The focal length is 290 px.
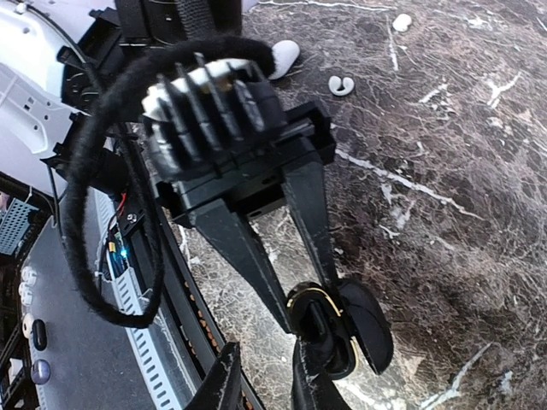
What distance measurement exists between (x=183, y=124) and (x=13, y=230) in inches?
35.14

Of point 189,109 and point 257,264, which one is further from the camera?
point 257,264

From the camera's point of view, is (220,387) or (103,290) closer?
(220,387)

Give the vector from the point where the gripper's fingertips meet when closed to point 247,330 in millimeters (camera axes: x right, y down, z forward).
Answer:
(-17, 62, 160)

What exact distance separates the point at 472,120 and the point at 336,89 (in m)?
0.15

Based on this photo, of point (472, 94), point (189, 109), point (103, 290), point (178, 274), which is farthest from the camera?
point (103, 290)

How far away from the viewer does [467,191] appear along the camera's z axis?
0.667 ft

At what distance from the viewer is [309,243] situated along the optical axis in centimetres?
13.6

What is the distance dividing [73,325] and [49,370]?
5.34 inches

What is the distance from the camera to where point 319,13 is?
0.38 metres

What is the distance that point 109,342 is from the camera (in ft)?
1.08

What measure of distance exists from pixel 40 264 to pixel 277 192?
65.1 centimetres

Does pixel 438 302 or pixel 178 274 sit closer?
pixel 438 302

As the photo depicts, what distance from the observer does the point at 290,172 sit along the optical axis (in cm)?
13.3

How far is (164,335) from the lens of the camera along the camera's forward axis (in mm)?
292

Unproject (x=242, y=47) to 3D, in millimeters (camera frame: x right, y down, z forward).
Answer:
(-6, -42, 70)

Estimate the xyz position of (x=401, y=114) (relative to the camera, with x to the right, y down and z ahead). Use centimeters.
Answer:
(13.4, -9.1, 25.9)

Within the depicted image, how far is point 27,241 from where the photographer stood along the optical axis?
0.63 m

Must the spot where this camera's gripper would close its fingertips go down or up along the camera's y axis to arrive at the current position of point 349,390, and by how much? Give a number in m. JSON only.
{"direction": "down", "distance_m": 0.093}

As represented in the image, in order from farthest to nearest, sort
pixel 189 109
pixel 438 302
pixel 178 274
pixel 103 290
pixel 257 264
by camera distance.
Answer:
pixel 103 290, pixel 178 274, pixel 438 302, pixel 257 264, pixel 189 109

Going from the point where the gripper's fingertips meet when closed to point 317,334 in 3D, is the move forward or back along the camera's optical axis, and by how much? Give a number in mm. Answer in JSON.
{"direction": "forward", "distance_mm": 24}

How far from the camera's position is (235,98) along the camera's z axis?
0.199 feet

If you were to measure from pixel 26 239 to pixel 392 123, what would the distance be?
90.6cm

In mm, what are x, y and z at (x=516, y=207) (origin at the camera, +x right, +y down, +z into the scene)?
(204, 1, 177)

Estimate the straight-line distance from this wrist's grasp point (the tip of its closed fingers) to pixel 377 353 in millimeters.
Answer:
52

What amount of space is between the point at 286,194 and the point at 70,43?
0.591ft

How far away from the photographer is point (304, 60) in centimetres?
35.3
